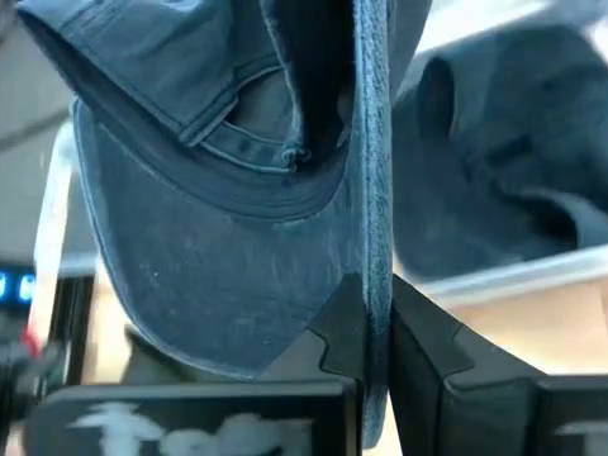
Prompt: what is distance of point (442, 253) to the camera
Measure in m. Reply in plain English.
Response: The distance from the camera to point (442, 253) is 0.356 meters.

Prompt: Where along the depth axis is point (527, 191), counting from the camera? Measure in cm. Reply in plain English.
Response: The depth of point (527, 191) is 31.9 centimeters.

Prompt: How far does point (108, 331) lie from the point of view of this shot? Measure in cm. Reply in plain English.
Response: Point (108, 331) appears at a camera distance of 66.4 centimeters.

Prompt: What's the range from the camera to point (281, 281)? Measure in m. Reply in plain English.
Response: The distance from the camera to point (281, 281) is 0.175 meters.

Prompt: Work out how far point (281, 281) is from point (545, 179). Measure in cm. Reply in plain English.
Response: The direct distance between point (281, 281) and point (545, 179) works out to 24.7 centimeters.

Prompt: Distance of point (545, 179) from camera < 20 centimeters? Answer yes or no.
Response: no

